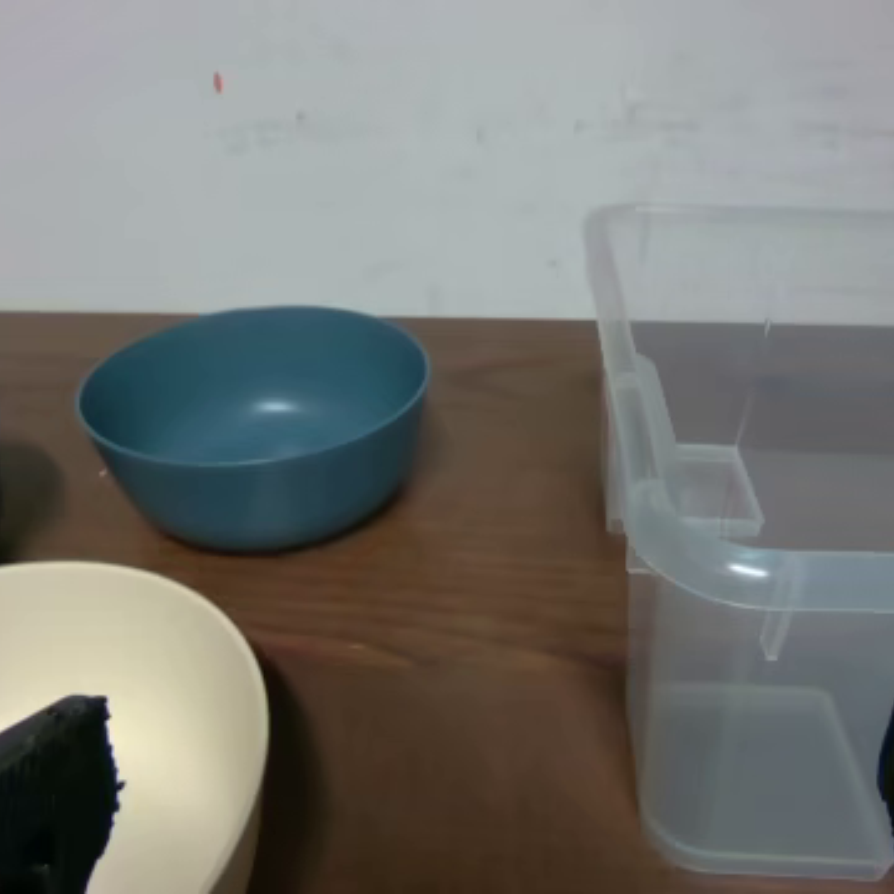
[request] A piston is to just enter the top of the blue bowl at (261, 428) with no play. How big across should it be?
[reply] approximately 6 inches
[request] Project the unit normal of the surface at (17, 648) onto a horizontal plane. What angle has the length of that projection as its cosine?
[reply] approximately 27 deg
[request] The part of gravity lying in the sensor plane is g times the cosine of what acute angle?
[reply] approximately 32 deg
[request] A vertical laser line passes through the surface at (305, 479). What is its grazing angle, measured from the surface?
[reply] approximately 8 deg
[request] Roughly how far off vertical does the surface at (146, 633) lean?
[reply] approximately 22 deg
